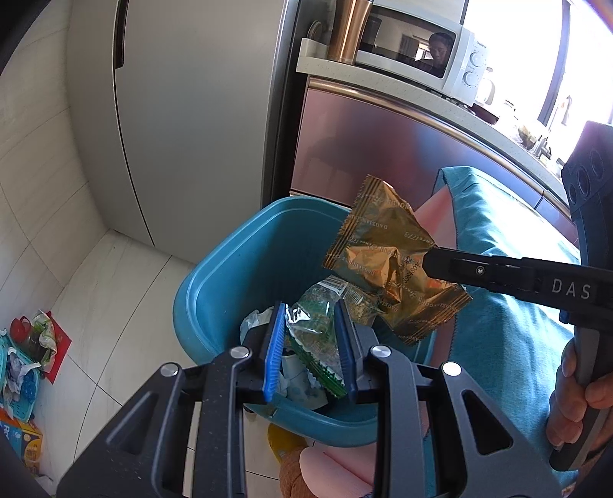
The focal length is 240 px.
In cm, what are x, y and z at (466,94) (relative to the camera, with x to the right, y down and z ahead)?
(48.1, -46.6, 48.2)

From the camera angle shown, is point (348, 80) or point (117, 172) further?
point (117, 172)

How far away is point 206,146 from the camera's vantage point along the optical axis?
0.50 metres

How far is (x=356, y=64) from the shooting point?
51.8 cm

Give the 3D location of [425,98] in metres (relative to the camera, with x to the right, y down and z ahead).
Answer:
(0.252, -0.322, 0.388)

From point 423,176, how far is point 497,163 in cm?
21.4

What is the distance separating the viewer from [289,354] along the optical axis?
0.26 meters

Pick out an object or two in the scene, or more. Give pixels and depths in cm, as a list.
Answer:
- crumpled green foil packet (314, 337): 12.6 cm
- blue bin (215, 284): 18.9 cm
- gold wrapper (387, 261): 16.0 cm

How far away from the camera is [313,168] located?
0.60 meters

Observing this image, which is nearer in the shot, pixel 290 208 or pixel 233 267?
pixel 233 267

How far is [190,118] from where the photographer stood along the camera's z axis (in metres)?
0.45

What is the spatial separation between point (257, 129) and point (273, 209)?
31.2cm

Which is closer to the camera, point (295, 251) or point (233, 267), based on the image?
point (233, 267)

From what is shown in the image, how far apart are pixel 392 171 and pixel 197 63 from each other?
0.53 meters

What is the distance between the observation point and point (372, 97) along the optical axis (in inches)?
16.82

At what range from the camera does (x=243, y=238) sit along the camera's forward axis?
0.683ft

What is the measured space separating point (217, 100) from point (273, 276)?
40.1 cm

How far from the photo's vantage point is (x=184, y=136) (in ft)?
1.60
